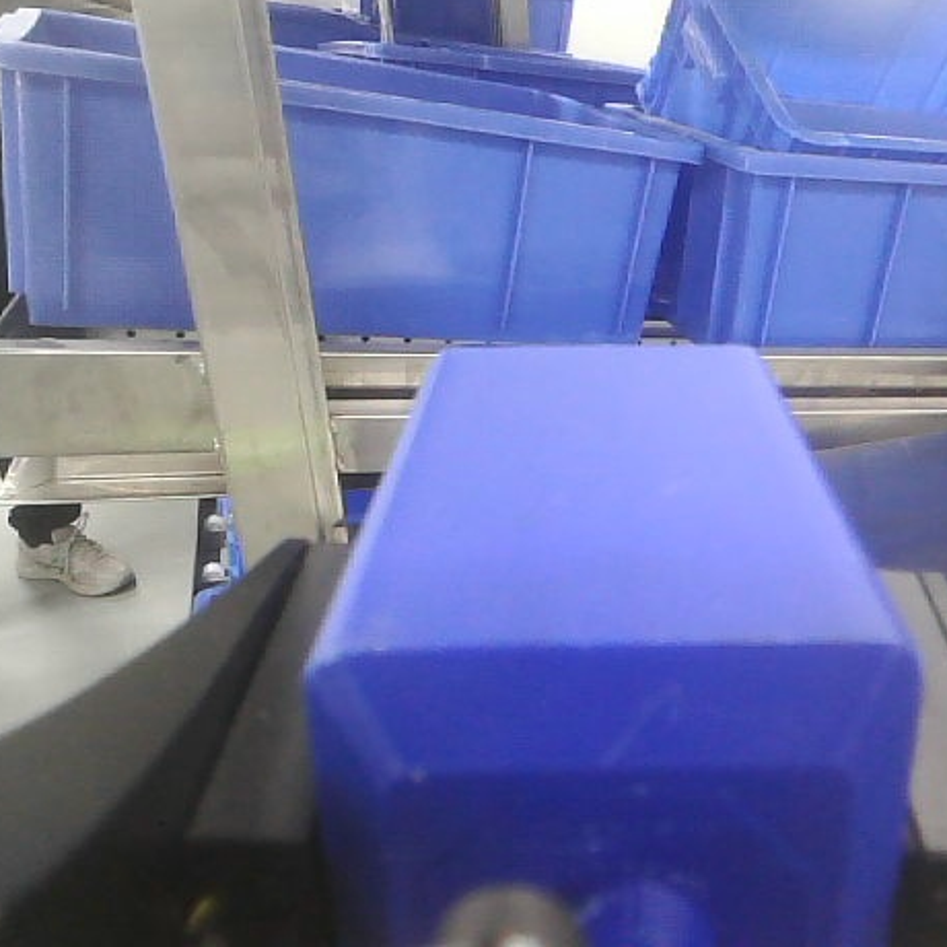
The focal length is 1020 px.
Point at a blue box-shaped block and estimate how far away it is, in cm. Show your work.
Location: (614, 659)
Edge pixels: (316, 646), (913, 646)
Size in the image = 913 - 316 = 597 px
Actual size ≈ 3.9 cm
Depth = focal length * actual size / size in the image = 1020 * 3.9 / 597 = 6.7 cm
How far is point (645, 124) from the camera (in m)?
0.87
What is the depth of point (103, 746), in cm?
7.3
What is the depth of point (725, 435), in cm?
9.6
